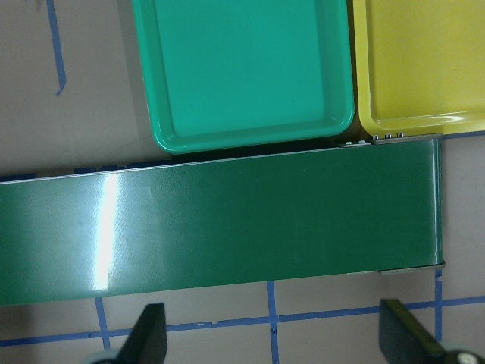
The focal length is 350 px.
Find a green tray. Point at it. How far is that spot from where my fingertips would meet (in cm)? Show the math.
Where the fingertips would meet: pixel (269, 309), depth: about 16.0 cm
Green tray: pixel (250, 72), depth: about 45.1 cm
Forward = object depth - fingertip depth = 45.1 - 16.0 = 29.1 cm
Right of the fingertips: about -0.4 cm
Down from the fingertips: about -19.8 cm
Distance = sqrt(forward^2 + right^2 + down^2) = sqrt(29.1^2 + (-0.4)^2 + (-19.8)^2) = 35.2 cm
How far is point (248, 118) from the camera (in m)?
0.461
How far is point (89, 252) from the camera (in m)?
0.422
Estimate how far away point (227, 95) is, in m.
0.456
